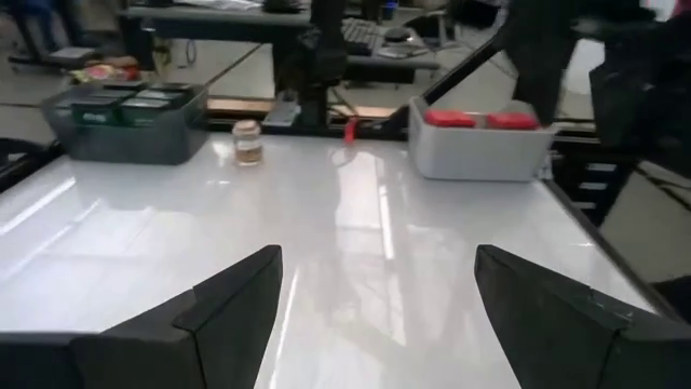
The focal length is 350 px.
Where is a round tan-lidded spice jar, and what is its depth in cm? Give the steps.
Pixel: (245, 129)
Endpoints: (246, 120), (248, 164)
Apparent span = sqrt((248 - 246)^2 + (164 - 120)^2) = 44 px
True span: about 6.4 cm
Depth = focal length * true span / apparent span = 350 * 6.4 / 44 = 50.9 cm
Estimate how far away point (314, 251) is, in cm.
37.1
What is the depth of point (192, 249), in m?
0.365
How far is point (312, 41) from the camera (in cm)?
52.4
